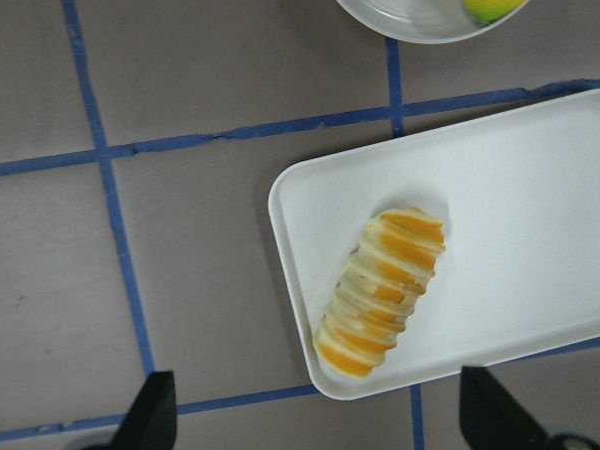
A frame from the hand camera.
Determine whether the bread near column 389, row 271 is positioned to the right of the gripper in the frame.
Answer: Yes
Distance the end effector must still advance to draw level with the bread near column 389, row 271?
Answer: That'd be 7.8 inches.
